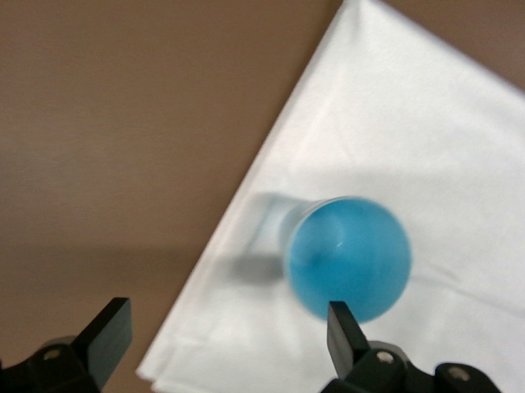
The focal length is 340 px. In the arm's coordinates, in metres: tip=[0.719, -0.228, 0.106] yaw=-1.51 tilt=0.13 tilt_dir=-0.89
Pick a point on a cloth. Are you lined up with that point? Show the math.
Cloth: at (422, 135)
Where the gripper would land: (224, 263)
Offset right in the image ≈ 0.171 m
Offset up in the image ≈ 0.104 m
Image right, in the arm's axes = (cos(yaw), sin(yaw)) = (cos(-1.51), sin(-1.51)) = (0.061, -0.998)
Image up, in the arm's axes = (-sin(yaw), cos(yaw)) = (0.998, 0.061)
Move = offset right × image right + offset up × image up = 0.171 × (0.061, -0.998) + 0.104 × (0.998, 0.061) = (0.114, -0.164) m
Target = tip + move = (0.719, -0.228) + (0.114, -0.164) = (0.833, -0.392) m
Distance to move = √(0.114² + (-0.164)²) = 0.200 m
Lined up (within 0.02 m)? 0.200 ≥ 0.02, so no
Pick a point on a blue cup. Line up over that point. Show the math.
Blue cup: at (349, 256)
Where the gripper would land: (224, 263)
Offset right in the image ≈ 0.099 m
Offset up in the image ≈ 0.005 m
Image right, in the arm's axes = (cos(yaw), sin(yaw)) = (cos(-1.51), sin(-1.51)) = (0.061, -0.998)
Image up, in the arm's axes = (-sin(yaw), cos(yaw)) = (0.998, 0.061)
Move = offset right × image right + offset up × image up = 0.099 × (0.061, -0.998) + 0.005 × (0.998, 0.061) = (0.011, -0.098) m
Target = tip + move = (0.719, -0.228) + (0.011, -0.098) = (0.730, -0.326) m
Distance to move = √(0.011² + (-0.098)²) = 0.099 m
Lined up before moving (within 0.02 m)? 0.099 ≥ 0.02, so no
